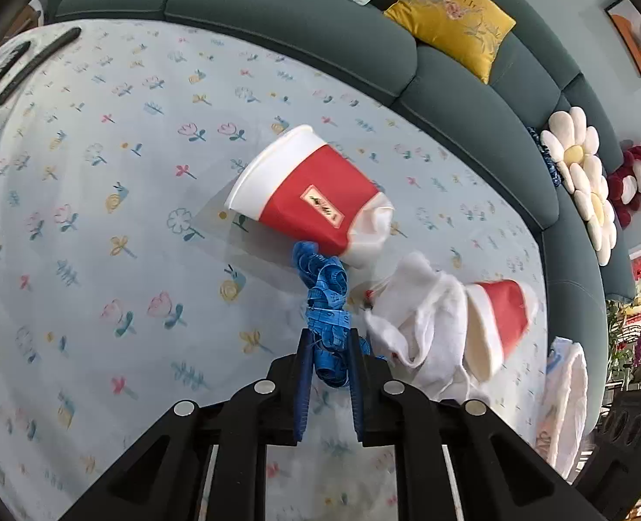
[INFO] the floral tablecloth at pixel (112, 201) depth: 129mm
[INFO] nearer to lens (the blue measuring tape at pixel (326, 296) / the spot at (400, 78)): the blue measuring tape at pixel (326, 296)
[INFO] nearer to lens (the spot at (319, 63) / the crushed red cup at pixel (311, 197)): the crushed red cup at pixel (311, 197)
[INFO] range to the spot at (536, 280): 300mm
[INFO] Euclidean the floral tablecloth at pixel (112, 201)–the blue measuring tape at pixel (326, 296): 148mm
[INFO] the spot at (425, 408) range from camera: 63mm
